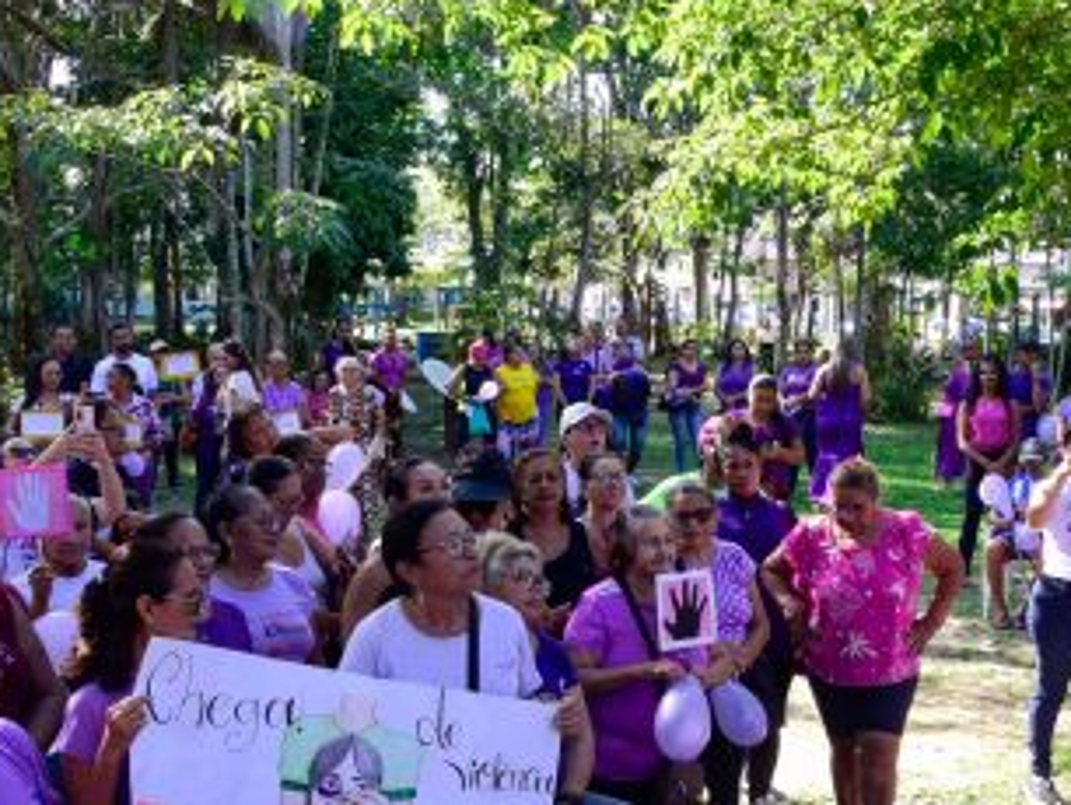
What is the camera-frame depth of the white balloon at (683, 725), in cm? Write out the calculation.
Edge pixels: (683, 676), (683, 765)
Real size across the line of sight ≈ 28.3 cm
Size in pixels = 765 − 676 = 89 px
Focal length ≈ 1880 px
Depth = focal length × real size / size in pixels = 1880 × 28.3 / 89 = 597.8 cm
